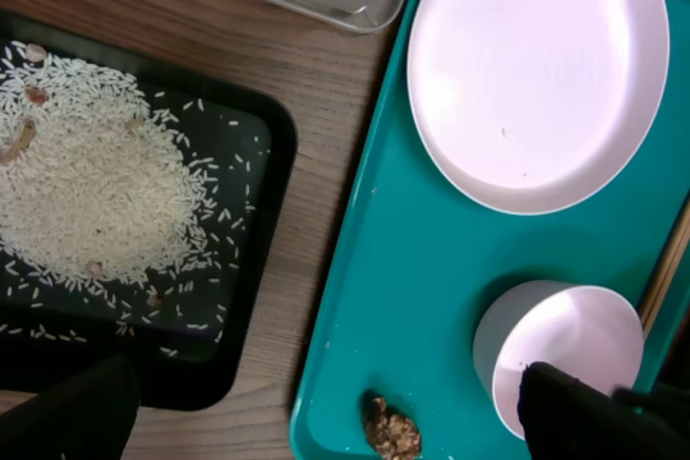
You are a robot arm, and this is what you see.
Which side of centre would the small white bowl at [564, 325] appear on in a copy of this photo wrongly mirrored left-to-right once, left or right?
left
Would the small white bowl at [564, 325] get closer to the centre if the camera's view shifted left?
no
